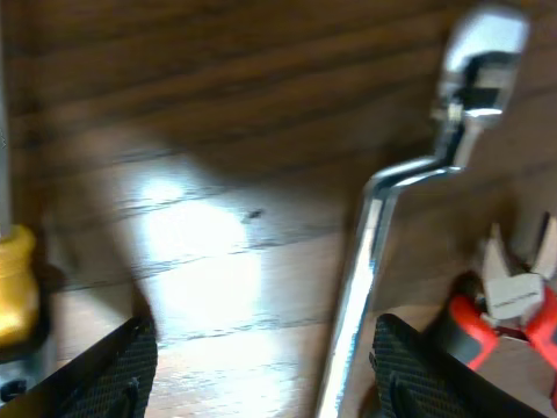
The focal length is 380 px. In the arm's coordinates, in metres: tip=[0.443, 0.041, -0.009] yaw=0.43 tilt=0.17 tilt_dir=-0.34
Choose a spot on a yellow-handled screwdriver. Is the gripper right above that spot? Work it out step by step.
Yellow-handled screwdriver: pixel (4, 353)
Going straight down, the gripper lands at: (254, 326)
Gap right in the picture ~ -0.052 m
Gap up in the picture ~ 0.015 m (measured in the arm's xy plane; from this camera angle, the point appears below the landing spot)
Picture right, in the arm's axes = (cos(yaw), sin(yaw)) = (cos(0.43), sin(0.43)) = (0.909, 0.417)
Picture up, in the arm's axes = (-sin(yaw), cos(yaw)) = (-0.417, 0.909)
Move = gap right * picture right + gap up * picture up = -0.052 * (0.909, 0.417) + 0.015 * (-0.417, 0.909) = (-0.054, -0.008) m
Target = tip + move = (0.443, 0.041) + (-0.054, -0.008) = (0.389, 0.033) m
Length of the move = sqrt((-0.054)**2 + (-0.008)**2) = 0.055 m
Lined up (within 0.02 m)? 0.055 >= 0.02, so no
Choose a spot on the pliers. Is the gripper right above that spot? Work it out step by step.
Pliers: pixel (505, 305)
Going straight down, the gripper lands at: (254, 326)
Gap right in the picture ~ 0.060 m
Gap up in the picture ~ 0.012 m
Picture right, in the arm's axes = (cos(yaw), sin(yaw)) = (cos(0.43), sin(0.43)) = (0.909, 0.417)
Picture up, in the arm's axes = (-sin(yaw), cos(yaw)) = (-0.417, 0.909)
Move = gap right * picture right + gap up * picture up = 0.060 * (0.909, 0.417) + 0.012 * (-0.417, 0.909) = (0.050, 0.036) m
Target = tip + move = (0.443, 0.041) + (0.050, 0.036) = (0.493, 0.077) m
Length of the move = sqrt(0.050**2 + 0.036**2) = 0.062 m
Lined up (within 0.02 m)? 0.062 >= 0.02, so no
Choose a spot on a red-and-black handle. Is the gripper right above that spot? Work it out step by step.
Red-and-black handle: pixel (458, 331)
Going straight down, the gripper lands at: (254, 326)
Gap right in the picture ~ 0.051 m
Gap up in the picture ~ 0.003 m
Picture right, in the arm's axes = (cos(yaw), sin(yaw)) = (cos(0.43), sin(0.43)) = (0.909, 0.417)
Picture up, in the arm's axes = (-sin(yaw), cos(yaw)) = (-0.417, 0.909)
Move = gap right * picture right + gap up * picture up = 0.051 * (0.909, 0.417) + 0.003 * (-0.417, 0.909) = (0.045, 0.024) m
Target = tip + move = (0.443, 0.041) + (0.045, 0.024) = (0.488, 0.065) m
Length of the move = sqrt(0.045**2 + 0.024**2) = 0.051 m
Lined up (within 0.02 m)? 0.051 >= 0.02, so no
